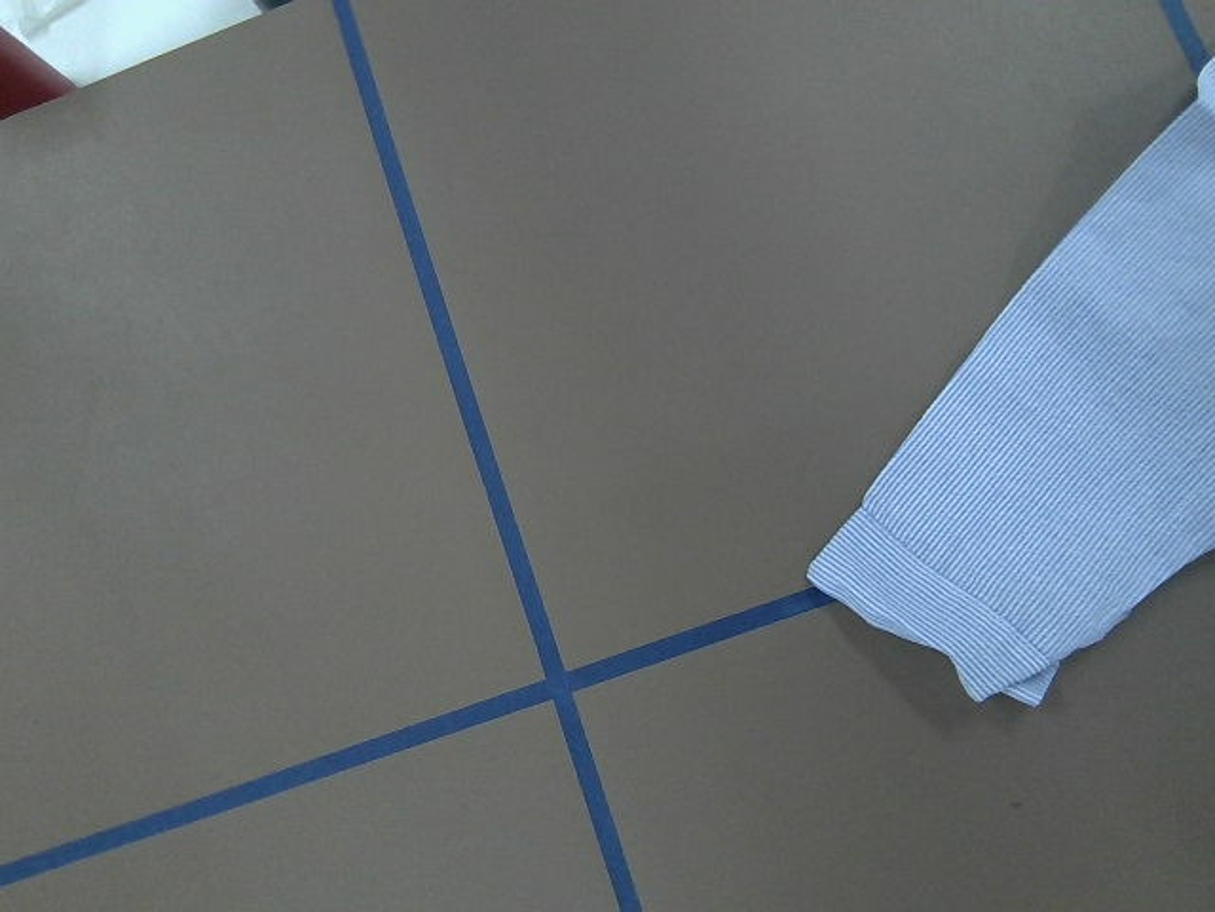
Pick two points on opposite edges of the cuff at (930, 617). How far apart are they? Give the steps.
Actual size ≈ 11.3 cm
Endpoints: (832, 541), (1038, 701)
Apparent size = √((1038 − 832)² + (701 − 541)²) = 261 px
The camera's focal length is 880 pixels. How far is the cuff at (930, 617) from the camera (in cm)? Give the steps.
Distance = focal length × actual size ÷ apparent size = 880 × 11.3 ÷ 261 = 38.1 cm
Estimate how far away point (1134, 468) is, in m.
0.41
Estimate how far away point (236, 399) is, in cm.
46.3
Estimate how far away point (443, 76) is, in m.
0.47
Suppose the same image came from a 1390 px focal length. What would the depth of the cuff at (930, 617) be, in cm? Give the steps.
Distance = focal length × actual size ÷ apparent size = 1390 × 11.3 ÷ 261 = 60.2 cm
